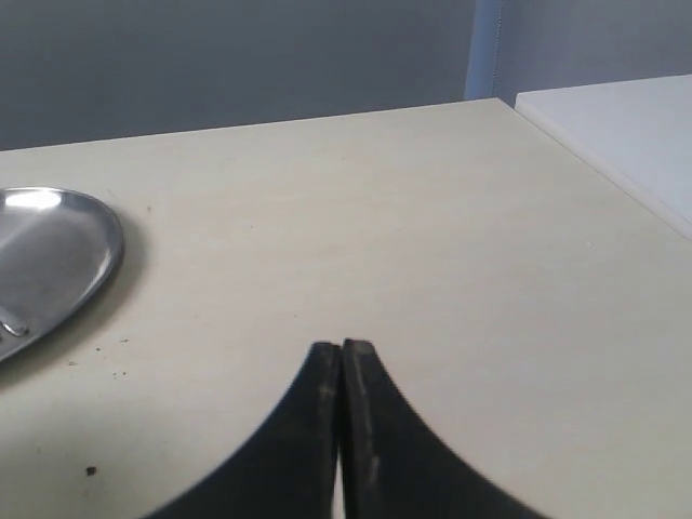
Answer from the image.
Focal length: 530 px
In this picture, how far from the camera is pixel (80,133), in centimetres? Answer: 84.3 centimetres.
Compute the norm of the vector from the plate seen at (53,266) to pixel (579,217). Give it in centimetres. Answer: 43.4 centimetres.
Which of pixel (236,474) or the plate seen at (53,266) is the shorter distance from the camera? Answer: Pixel (236,474).
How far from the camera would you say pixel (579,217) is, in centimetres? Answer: 45.8 centimetres.
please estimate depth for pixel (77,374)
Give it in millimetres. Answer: 341 millimetres.
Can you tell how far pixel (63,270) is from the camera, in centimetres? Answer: 42.1 centimetres.
